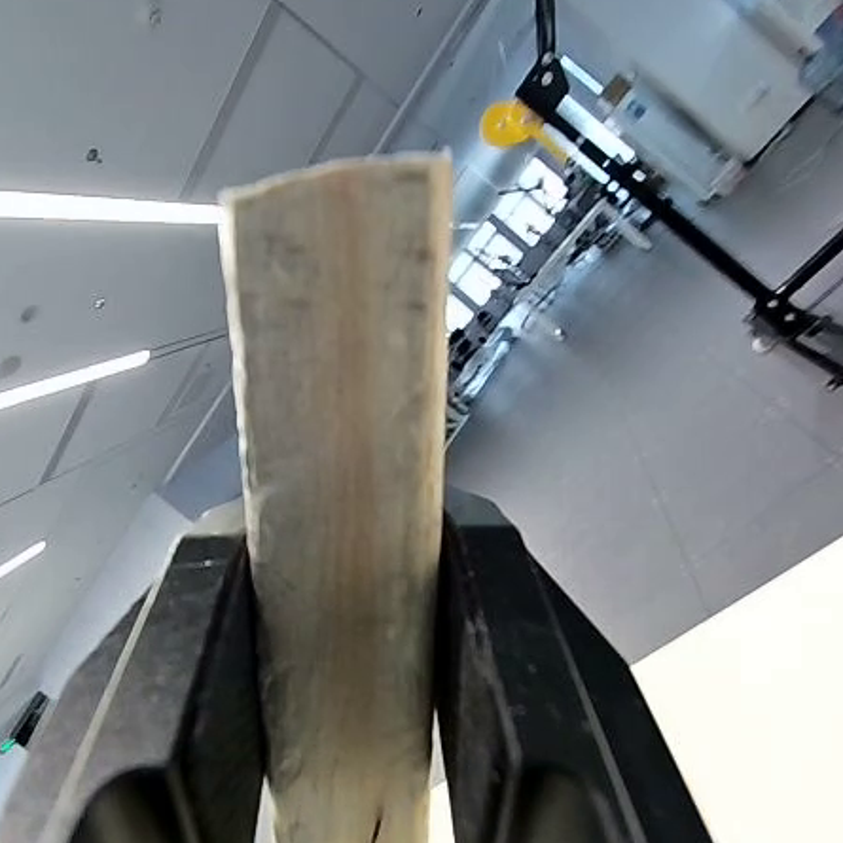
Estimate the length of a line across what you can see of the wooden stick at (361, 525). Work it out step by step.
Actual size ≈ 2.4 cm
Opposite edges: (247, 525), (440, 525)
Size in the image = 440 − 247 = 193 px
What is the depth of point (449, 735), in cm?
7.4
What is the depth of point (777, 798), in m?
0.297
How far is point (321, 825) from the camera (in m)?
0.084
